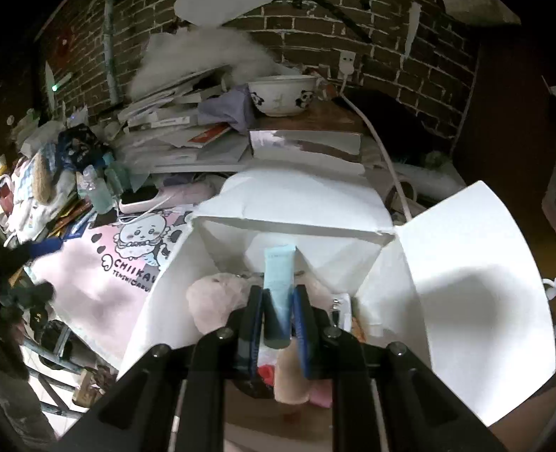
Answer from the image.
1. From the camera, how far is point 404,329 in metres?
Approximately 0.106 metres.
2. From the camera, how far is point 143,262 in metres?
Approximately 0.284 metres.
3. From the camera, how far is point 220,71 in metres?
Approximately 0.367 metres.
